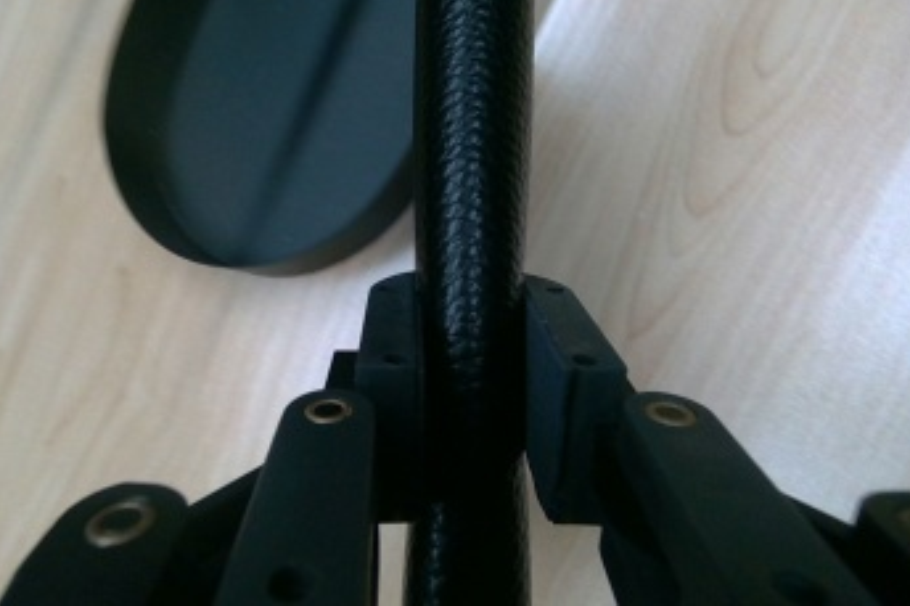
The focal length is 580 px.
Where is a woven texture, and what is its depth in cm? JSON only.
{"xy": [474, 130], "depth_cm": 9.6}
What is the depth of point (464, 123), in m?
0.096
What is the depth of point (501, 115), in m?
0.097
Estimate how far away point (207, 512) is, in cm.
6.5
